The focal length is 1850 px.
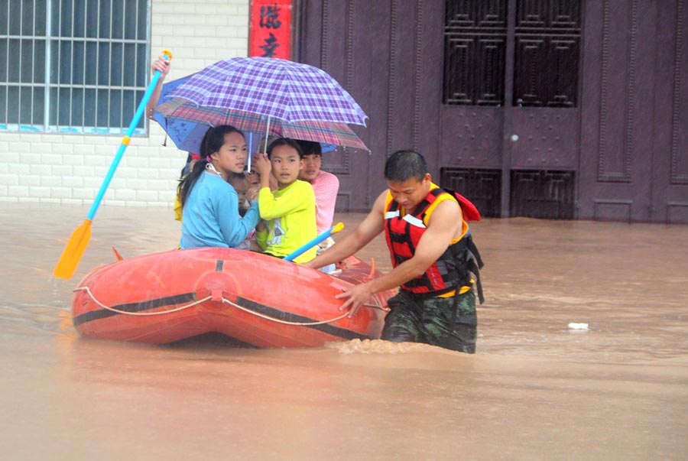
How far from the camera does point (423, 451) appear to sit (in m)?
5.69

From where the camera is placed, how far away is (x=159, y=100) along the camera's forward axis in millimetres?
10179

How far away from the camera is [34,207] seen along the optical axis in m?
21.1

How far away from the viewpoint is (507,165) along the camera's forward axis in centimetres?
2224

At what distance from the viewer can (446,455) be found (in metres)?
5.66

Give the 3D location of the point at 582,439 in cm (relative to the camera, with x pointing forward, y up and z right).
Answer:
(605, -68, 78)

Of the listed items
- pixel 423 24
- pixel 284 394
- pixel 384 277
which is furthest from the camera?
pixel 423 24

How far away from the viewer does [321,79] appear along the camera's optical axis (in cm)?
957

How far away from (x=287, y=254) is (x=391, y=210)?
0.84 meters

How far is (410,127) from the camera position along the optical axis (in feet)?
73.6

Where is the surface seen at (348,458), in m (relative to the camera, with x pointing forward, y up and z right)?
(5.53, -0.68, 0.01)

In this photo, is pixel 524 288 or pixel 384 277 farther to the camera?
pixel 524 288

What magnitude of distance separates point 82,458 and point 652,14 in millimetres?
17360

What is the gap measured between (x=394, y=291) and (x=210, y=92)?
1664 millimetres

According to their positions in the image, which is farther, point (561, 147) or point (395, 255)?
point (561, 147)

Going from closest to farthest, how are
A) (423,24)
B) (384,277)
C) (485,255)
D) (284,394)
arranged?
(284,394) → (384,277) → (485,255) → (423,24)

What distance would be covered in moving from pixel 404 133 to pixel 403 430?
1648 centimetres

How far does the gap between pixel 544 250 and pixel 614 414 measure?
1026 centimetres

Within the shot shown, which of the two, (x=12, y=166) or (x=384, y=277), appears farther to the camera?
(x=12, y=166)

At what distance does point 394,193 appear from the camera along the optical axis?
27.7ft

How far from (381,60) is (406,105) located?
2.07 feet

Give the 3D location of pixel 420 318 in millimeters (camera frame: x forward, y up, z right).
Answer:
(8882, -421, 364)

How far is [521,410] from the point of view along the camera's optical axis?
6639 millimetres
